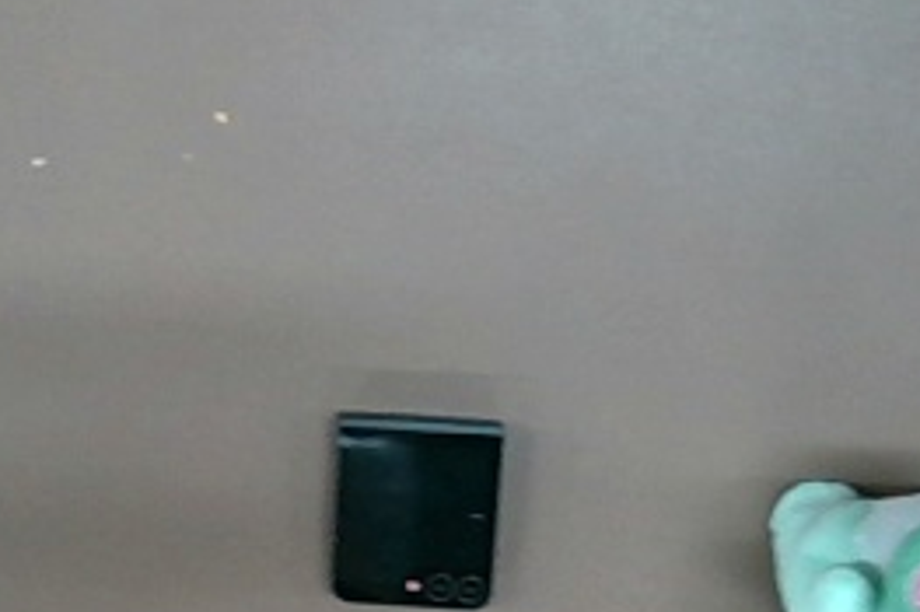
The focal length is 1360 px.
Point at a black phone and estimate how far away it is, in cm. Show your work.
Pixel: (414, 480)
Edge pixels: (409, 603), (421, 418)
Apparent size = √((421 - 409)² + (603 - 418)²) = 185 px
True size ≈ 8.2 cm
Distance from the camera = focal length × true size / apparent size = 1360 × 8.2 / 185 = 60.3 cm
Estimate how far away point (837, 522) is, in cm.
54.2
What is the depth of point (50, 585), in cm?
61.3
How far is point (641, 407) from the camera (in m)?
0.588
